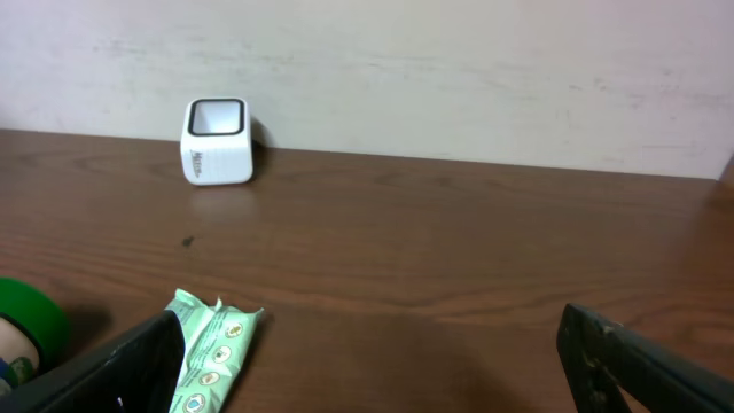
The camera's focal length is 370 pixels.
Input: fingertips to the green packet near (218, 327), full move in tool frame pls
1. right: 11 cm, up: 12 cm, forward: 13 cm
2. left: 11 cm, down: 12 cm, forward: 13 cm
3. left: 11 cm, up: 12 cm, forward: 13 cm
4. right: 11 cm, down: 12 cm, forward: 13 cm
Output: 2
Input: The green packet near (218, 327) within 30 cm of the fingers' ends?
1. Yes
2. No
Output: 1
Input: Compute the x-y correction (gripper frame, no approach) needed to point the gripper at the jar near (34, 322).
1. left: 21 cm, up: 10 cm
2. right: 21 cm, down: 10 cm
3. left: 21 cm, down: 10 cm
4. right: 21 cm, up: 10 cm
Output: 3
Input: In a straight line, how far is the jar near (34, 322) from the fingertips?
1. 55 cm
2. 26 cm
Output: 2
